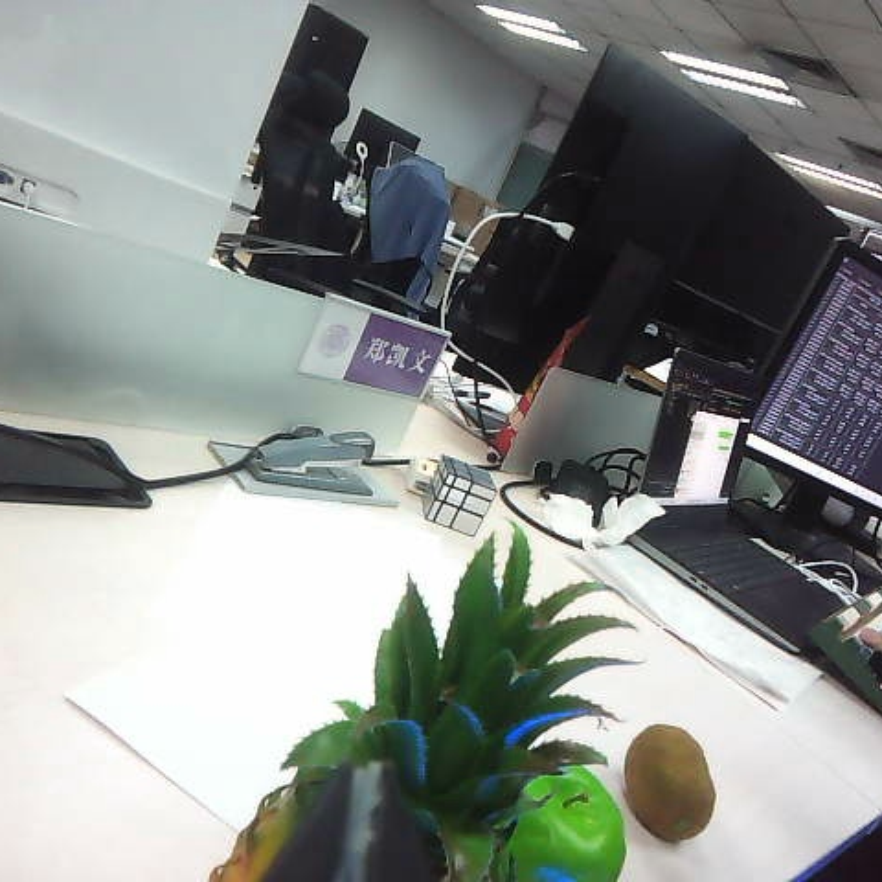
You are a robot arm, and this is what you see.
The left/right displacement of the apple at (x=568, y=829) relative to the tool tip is 7cm to the right.
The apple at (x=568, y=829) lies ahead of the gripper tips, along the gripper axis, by 20cm.
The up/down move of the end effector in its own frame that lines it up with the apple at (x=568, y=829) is 28cm down.
